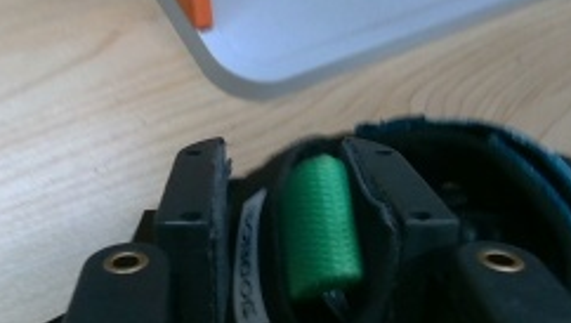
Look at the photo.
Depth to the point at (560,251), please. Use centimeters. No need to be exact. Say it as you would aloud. Ten centimetres
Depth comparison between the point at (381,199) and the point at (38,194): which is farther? The point at (38,194)
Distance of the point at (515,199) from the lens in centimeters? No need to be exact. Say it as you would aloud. Twelve centimetres
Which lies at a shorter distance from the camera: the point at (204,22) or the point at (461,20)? The point at (204,22)
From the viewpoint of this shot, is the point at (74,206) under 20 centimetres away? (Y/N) Y
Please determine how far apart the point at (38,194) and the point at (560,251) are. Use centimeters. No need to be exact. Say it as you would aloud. Fourteen centimetres
